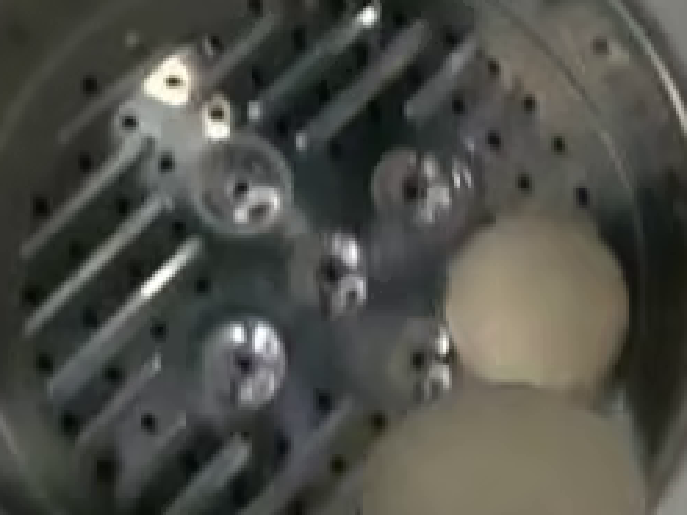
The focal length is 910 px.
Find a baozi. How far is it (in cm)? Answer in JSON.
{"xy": [530, 294], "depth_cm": 35.4}
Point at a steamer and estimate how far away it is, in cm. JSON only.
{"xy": [62, 139], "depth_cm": 36.7}
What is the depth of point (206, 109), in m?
0.380
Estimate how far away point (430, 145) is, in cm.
39.5
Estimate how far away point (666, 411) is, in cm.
33.6
